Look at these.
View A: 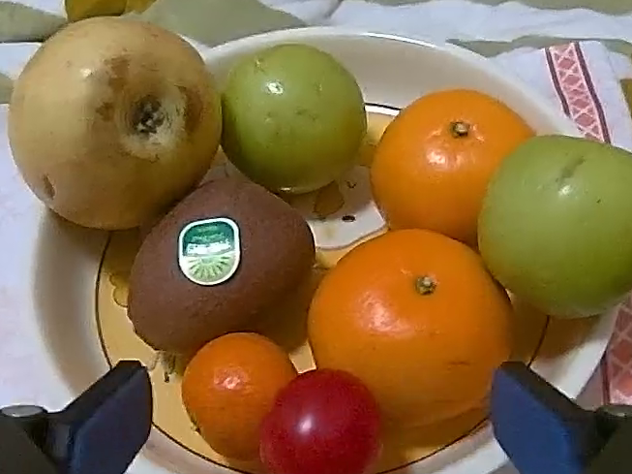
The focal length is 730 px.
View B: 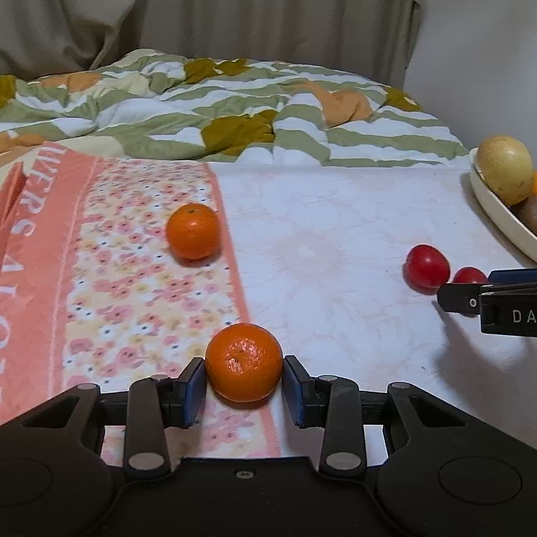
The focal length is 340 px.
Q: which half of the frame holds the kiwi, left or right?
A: right
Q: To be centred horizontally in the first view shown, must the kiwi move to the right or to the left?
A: right
